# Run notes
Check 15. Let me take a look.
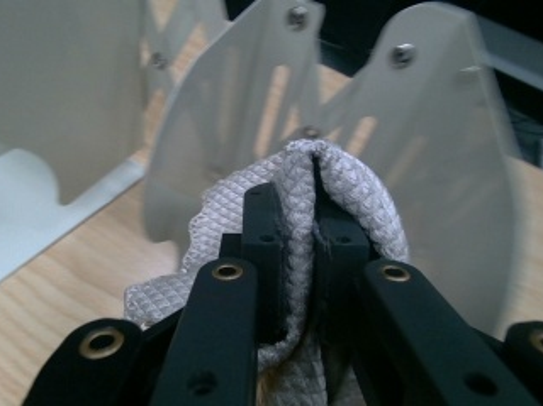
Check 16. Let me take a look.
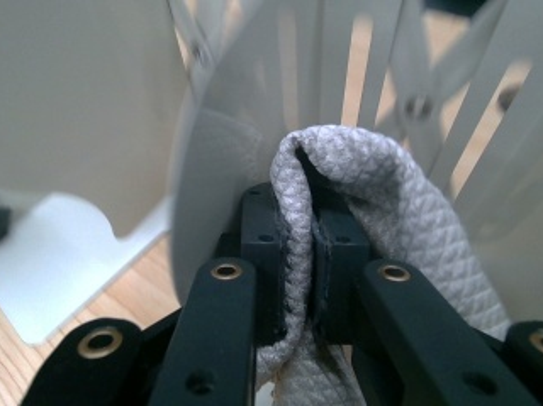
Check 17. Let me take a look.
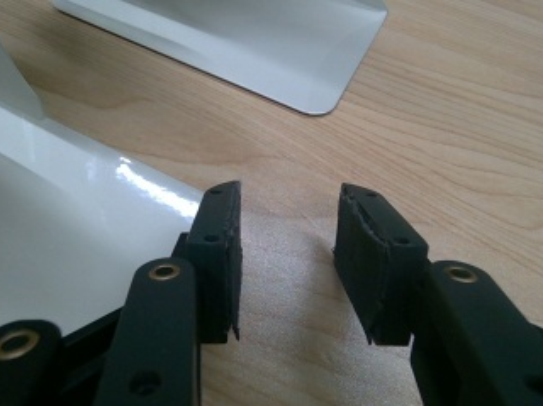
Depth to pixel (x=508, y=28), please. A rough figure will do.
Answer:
About 0.19 metres.
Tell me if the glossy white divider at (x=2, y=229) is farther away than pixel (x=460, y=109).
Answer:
No.
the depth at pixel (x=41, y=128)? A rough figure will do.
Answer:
I'd estimate 0.13 metres.
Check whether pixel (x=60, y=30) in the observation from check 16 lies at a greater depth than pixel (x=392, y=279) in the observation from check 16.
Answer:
Yes.
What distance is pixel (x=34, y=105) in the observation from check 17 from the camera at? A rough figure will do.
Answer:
Maybe 0.13 metres.
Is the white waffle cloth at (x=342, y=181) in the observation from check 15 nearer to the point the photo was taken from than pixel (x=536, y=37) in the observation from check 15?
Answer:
Yes.
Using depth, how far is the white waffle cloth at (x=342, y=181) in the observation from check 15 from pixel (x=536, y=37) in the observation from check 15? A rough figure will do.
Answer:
About 1.77 metres apart.
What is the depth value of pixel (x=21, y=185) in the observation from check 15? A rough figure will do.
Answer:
Roughly 0.25 metres from the viewpoint.
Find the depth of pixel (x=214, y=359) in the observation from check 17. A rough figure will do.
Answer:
Its depth is about 0.09 metres.
